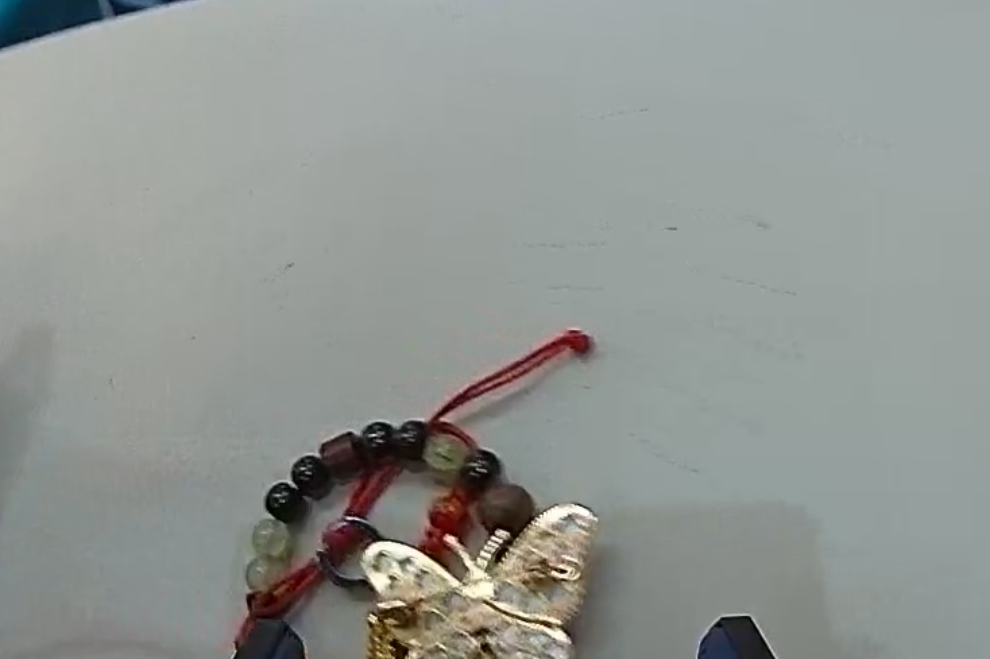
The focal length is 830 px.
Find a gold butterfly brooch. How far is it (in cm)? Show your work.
Pixel: (441, 632)
Edge pixels: (371, 614), (584, 595)
Apparent span = √((584 - 371)² + (614 - 595)²) = 214 px
Physical span ≈ 3.8 cm
Distance = focal length · physical span / apparent span = 830 · 3.8 / 214 = 14.7 cm
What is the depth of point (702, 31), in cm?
20.1
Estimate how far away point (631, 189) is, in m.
0.180
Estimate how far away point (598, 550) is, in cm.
14.4
